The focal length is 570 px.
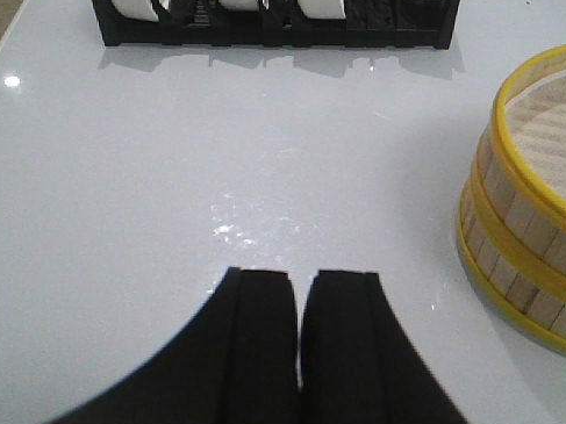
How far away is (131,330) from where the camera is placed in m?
0.440

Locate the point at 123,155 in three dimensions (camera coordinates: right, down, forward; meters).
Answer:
(-0.154, -0.055, 0.557)

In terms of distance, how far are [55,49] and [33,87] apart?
0.068m

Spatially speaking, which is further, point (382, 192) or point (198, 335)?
point (382, 192)

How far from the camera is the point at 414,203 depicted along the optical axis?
0.508m

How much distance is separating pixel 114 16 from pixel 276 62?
189mm

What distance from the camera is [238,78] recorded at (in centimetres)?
62.7

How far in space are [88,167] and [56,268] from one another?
0.369ft

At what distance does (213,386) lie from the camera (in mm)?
78

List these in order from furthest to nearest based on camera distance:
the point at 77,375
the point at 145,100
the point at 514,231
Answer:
the point at 145,100 → the point at 77,375 → the point at 514,231

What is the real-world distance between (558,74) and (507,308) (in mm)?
193

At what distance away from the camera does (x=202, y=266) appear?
472 mm

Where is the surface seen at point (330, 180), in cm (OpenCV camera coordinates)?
(4.4, -2.9, 52.9)

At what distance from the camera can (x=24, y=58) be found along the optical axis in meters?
0.655

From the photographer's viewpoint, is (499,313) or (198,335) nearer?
(198,335)

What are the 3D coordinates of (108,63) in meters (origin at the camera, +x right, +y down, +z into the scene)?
(-0.197, -0.169, 0.648)

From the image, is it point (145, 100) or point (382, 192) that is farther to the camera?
point (145, 100)

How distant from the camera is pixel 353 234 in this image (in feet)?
1.603

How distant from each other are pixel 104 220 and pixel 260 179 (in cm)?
14.3

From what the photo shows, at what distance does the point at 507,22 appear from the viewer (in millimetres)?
682

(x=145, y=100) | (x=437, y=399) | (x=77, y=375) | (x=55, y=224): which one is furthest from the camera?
(x=145, y=100)

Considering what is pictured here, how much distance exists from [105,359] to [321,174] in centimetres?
24.2

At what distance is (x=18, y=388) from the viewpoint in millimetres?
415
